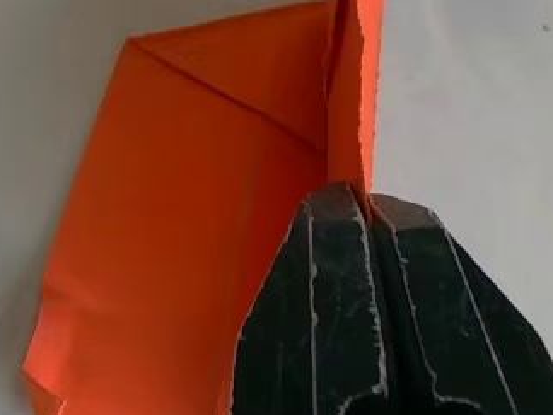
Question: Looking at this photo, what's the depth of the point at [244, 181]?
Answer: 14.0 cm

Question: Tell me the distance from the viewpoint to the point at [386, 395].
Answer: 6.0 cm

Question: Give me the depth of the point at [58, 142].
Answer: 12.6 cm

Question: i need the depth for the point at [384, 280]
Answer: 7.2 cm

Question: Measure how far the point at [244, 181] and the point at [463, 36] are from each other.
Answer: 12.3 cm

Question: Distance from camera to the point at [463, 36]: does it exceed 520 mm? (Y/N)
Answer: N

